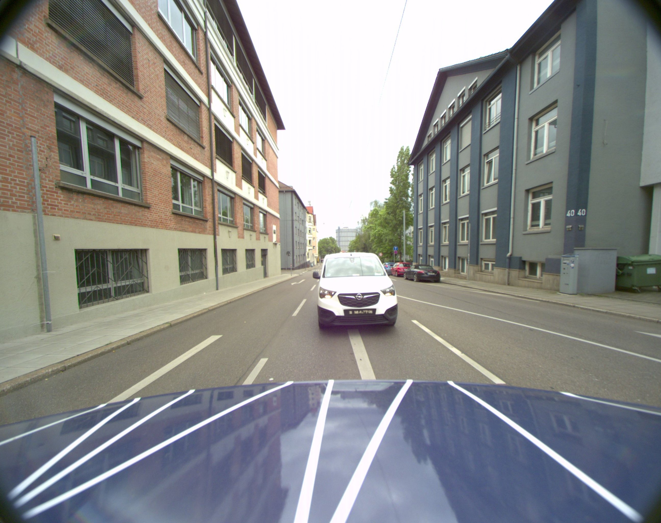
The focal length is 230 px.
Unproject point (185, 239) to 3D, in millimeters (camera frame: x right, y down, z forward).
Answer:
(-6475, -1105, 10295)

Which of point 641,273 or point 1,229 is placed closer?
point 1,229

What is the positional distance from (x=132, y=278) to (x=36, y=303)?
289cm

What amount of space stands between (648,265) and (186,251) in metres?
18.7

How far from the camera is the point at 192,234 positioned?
10879 millimetres

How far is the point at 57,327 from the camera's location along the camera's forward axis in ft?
17.9

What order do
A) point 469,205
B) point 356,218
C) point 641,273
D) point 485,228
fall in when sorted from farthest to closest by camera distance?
point 356,218, point 469,205, point 485,228, point 641,273

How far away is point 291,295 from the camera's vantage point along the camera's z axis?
11.9m

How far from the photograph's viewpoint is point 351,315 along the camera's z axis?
4.67 m

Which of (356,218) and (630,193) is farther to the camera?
(356,218)

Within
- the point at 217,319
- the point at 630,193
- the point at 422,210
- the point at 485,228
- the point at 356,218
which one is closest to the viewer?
the point at 217,319

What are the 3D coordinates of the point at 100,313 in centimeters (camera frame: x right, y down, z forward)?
(-642, 136, 644)

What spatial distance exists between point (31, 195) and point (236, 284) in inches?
427

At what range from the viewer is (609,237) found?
32.6 ft

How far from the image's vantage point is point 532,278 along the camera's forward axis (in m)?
12.6

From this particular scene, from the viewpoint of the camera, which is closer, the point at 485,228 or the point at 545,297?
the point at 545,297

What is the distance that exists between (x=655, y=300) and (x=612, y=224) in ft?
11.4

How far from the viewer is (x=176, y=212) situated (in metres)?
10.0

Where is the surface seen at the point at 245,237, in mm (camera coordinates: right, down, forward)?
(-6451, -1963, 17454)

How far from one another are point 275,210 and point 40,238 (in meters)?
22.3

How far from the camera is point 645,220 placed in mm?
9909

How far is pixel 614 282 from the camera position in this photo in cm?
934

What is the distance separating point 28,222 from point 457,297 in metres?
13.8
